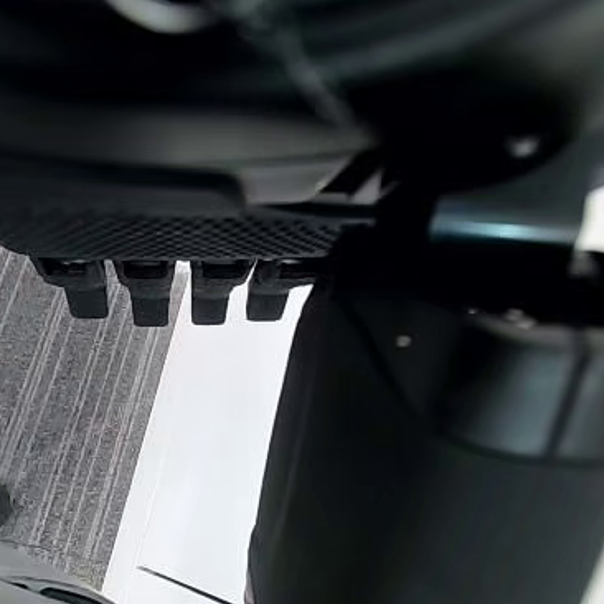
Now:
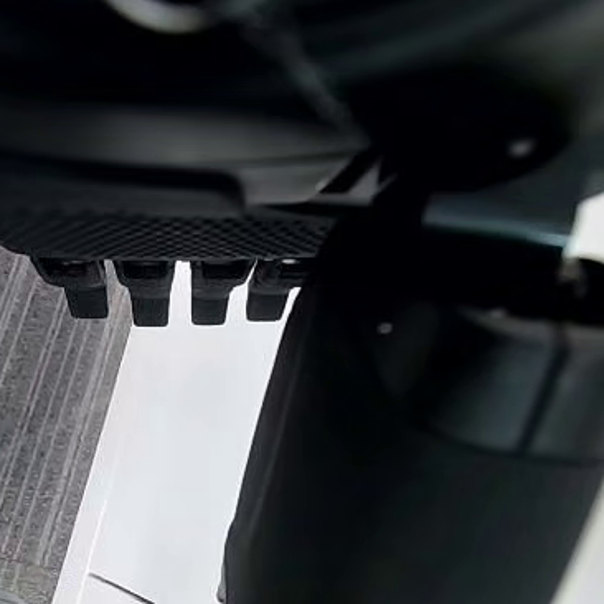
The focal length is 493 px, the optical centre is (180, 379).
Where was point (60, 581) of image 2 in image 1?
[107, 574]
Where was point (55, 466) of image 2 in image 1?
[102, 463]
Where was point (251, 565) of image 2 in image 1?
on the gripper
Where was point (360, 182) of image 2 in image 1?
on the gripper
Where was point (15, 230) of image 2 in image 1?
on the gripper
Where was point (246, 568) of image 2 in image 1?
on the gripper
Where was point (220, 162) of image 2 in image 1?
on the gripper
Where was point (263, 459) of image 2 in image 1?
on the gripper
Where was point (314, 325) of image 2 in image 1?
on the gripper
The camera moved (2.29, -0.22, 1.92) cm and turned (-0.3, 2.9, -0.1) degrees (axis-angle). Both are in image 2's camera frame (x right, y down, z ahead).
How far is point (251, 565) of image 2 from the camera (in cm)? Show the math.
In image 1: it moves with the camera, so can't triangulate
Estimated depth ≈ 6.6 cm
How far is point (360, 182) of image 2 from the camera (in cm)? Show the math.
In image 1: it moves with the camera, so can't triangulate
Estimated depth ≈ 5.4 cm
